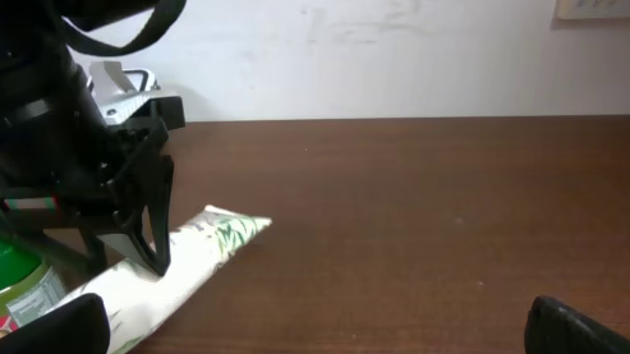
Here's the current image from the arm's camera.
How far off is point column 331, row 311 from whoever took this picture in m? Round it. Answer: 0.31
Does the gap between the lens and point column 247, row 77 exceed 1m? Reply YES or NO. Answer: NO
Which sits closer to the camera, point column 69, row 313 or point column 243, row 152, in this frame? Answer: point column 69, row 313
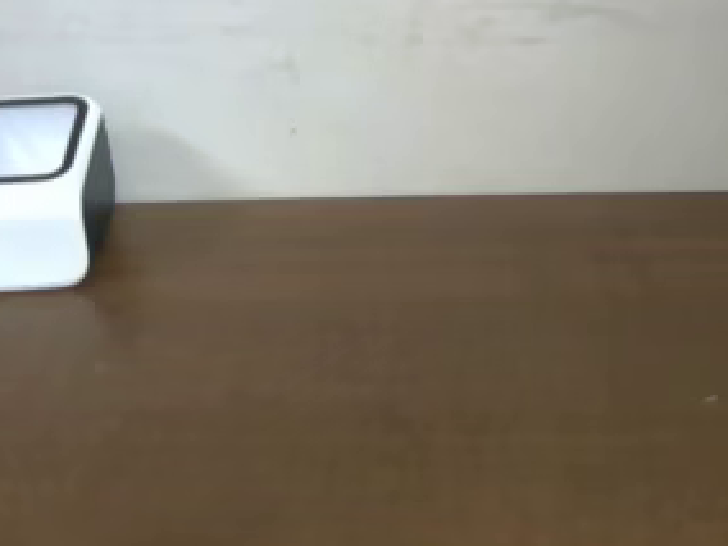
How far off is point column 129, row 488 from whoever took this picture in m? Round it. Answer: 0.36
Does the gap between the lens and point column 214, row 93 exceed 0.3m? Reply YES or NO. Answer: YES
Which sits closer to the camera, point column 460, row 265 or point column 275, row 485, in this frame? Answer: point column 275, row 485
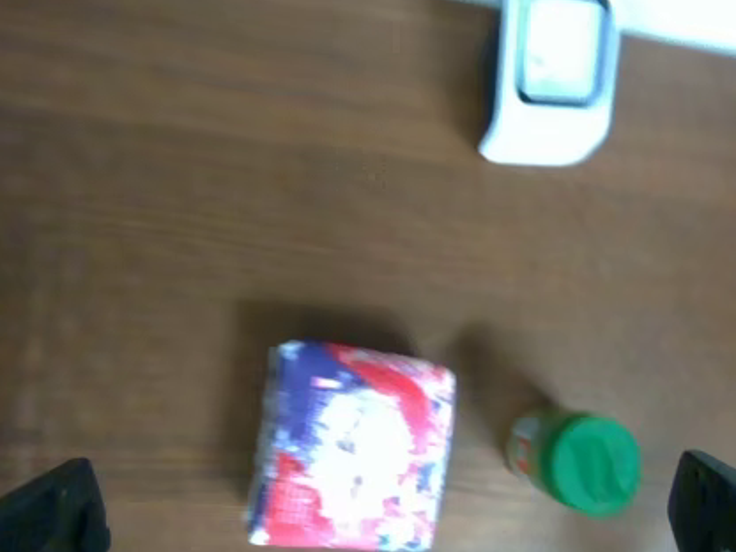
How far off is point column 588, row 75 from whoever took this picture in m? Round it. Answer: 0.43
Does the gap between the lens and point column 429, row 276 exceed 0.2m? Reply YES or NO. Answer: YES
Which sits closer to the camera, point column 206, row 360 or point column 581, row 181, in this frame? Answer: point column 206, row 360
